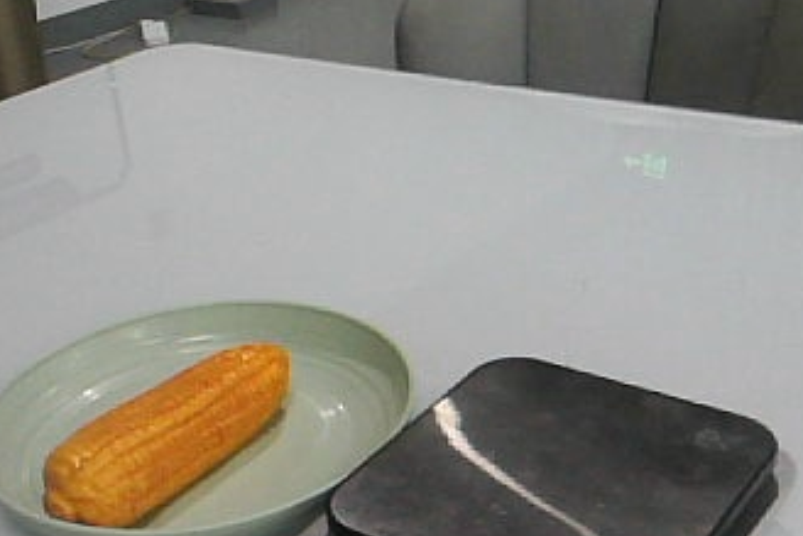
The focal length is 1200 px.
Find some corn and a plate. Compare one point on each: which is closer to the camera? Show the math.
Corn: pixel (155, 444), depth ≈ 50.1 cm
Plate: pixel (346, 407), depth ≈ 57.3 cm
Depths: 50.1 < 57.3
Answer: corn
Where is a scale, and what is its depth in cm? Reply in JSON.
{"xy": [586, 495], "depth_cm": 44.8}
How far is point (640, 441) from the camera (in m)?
0.47
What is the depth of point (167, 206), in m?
0.83
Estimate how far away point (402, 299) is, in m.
0.69
